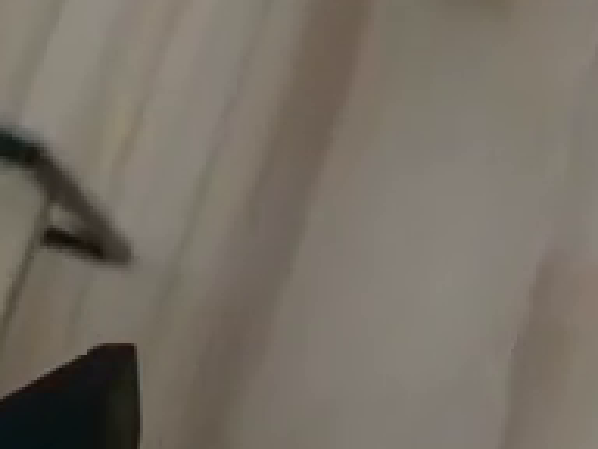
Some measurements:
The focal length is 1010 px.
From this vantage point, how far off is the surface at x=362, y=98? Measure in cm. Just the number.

48.5

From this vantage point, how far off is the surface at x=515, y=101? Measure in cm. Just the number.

48.5

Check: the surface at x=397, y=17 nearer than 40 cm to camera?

no

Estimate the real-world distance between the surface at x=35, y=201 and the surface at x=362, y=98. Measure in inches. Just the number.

8.2

